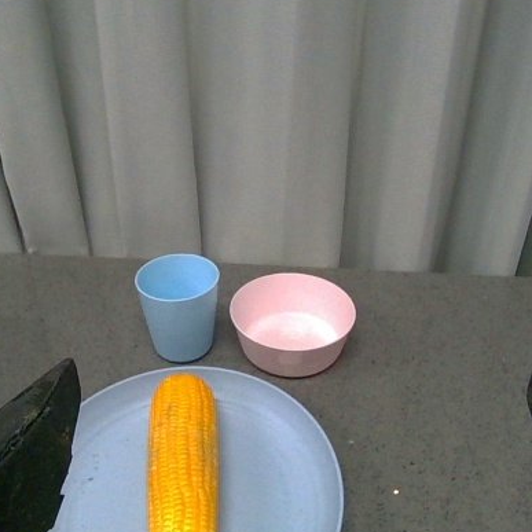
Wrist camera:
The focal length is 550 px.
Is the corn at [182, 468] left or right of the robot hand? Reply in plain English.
To reach the corn at [182, 468], the hand has to go left.
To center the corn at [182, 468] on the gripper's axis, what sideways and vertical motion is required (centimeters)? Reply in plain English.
Aligning the claw with the corn at [182, 468] in the gripper's own frame takes 5.3 centimeters to the left and 24.2 centimeters down.
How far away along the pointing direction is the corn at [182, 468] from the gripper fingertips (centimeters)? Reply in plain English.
The corn at [182, 468] lies ahead of the gripper tips, along the gripper axis, by 16.9 centimeters.
